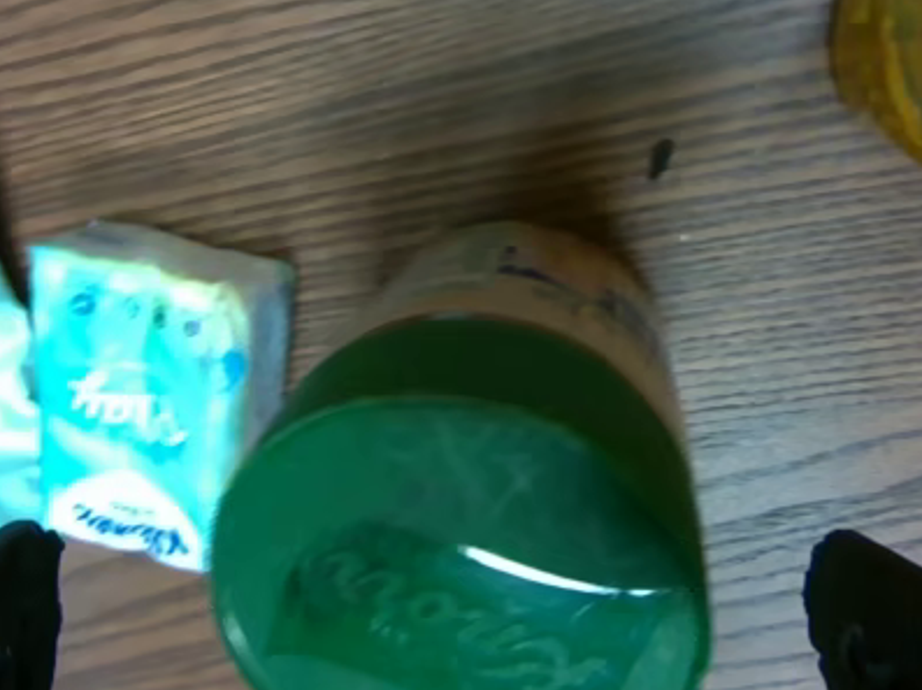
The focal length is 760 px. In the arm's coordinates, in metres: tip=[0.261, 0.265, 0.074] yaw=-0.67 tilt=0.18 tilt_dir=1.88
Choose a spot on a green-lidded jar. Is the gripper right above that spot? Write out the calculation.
Green-lidded jar: pixel (461, 561)
Spot straight below the gripper: (449, 566)
Error right in the image ~ 0.002 m
Error up in the image ~ 0.004 m
Image right, in the arm's axes = (cos(yaw), sin(yaw)) = (cos(-0.67), sin(-0.67)) = (0.784, -0.621)
Image up, in the arm's axes = (-sin(yaw), cos(yaw)) = (0.621, 0.784)
Move = error right * image right + error up * image up = 0.002 * (0.784, -0.621) + 0.004 * (0.621, 0.784) = (0.004, 0.002) m
Target = tip + move = (0.261, 0.265) + (0.004, 0.002) = (0.265, 0.267) m
Length of the move = sqrt(0.004**2 + 0.002**2) = 0.004 m
Lined up (within 0.02 m)? 0.004 < 0.02, so yes
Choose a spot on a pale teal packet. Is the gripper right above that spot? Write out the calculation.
Pale teal packet: pixel (161, 307)
Spot straight below the gripper: (449, 566)
Error right in the image ~ -0.070 m
Error up in the image ~ 0.010 m
Image right, in the arm's axes = (cos(yaw), sin(yaw)) = (cos(-0.67), sin(-0.67)) = (0.784, -0.621)
Image up, in the arm's axes = (-sin(yaw), cos(yaw)) = (0.621, 0.784)
Move = error right * image right + error up * image up = -0.070 * (0.784, -0.621) + 0.010 * (0.621, 0.784) = (-0.049, 0.051) m
Target = tip + move = (0.261, 0.265) + (-0.049, 0.051) = (0.212, 0.316) m
Length of the move = sqrt((-0.049)**2 + 0.051**2) = 0.071 m
Lined up (within 0.02 m)? 0.071 >= 0.02, so no
